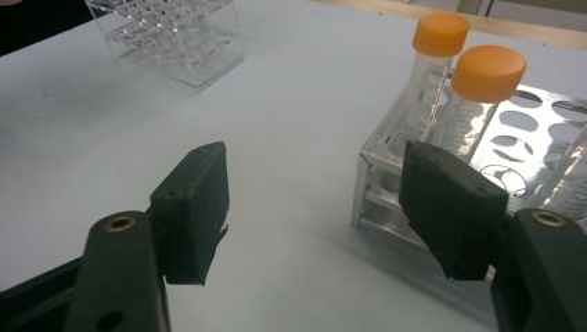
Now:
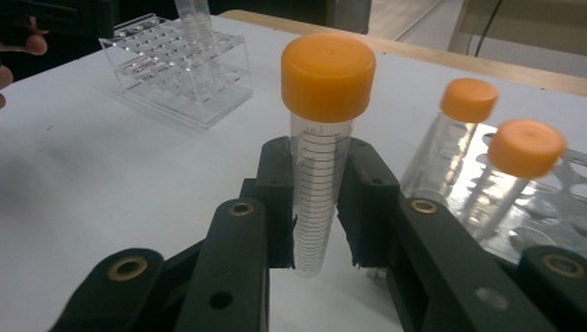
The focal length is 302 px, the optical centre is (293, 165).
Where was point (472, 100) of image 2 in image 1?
[443, 34]
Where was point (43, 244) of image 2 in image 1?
[42, 202]
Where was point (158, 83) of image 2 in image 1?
[149, 49]
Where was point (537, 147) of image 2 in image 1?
[498, 72]
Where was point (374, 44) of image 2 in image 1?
[370, 6]
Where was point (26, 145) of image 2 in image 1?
[23, 113]
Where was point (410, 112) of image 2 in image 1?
[403, 71]
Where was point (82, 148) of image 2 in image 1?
[77, 114]
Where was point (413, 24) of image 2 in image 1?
out of view
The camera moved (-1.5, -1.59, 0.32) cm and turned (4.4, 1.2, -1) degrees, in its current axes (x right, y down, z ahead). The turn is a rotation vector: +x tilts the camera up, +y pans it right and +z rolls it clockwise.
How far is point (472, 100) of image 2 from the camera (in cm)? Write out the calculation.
In image 1: (443, 34)
Lens distortion: small
With the camera's turn undone = (443, 34) rotated by (-4.4, -1.2, 1) degrees = (433, 64)
Disparity in x = 433 - 472 = -39 px
Pixels from centre = 433 - 293 = 140 px
Depth = (focal length × move right - pixels from centre × move ahead) / disparity = (302 × (-1.5) - 140 × 0.32) / (-39) = (-453 - 44.8) / (-39) = -497.8 / (-39) = 12.8 cm
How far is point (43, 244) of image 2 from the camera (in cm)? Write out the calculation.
In image 1: (42, 202)
Lens distortion: small
With the camera's turn undone = (42, 202) rotated by (-4.4, -1.2, 1) degrees = (27, 222)
Disparity in y = 222 - 244 = -22 px
Pixels from centre = 222 - 165 = 57 px
Depth = (focal length × move down - pixels from centre × move ahead) / disparity = (302 × (-1.59) - 57 × 0.32) / (-22) = (-480.18 - 18.24) / (-22) = -498.42 / (-22) = 22.7 cm
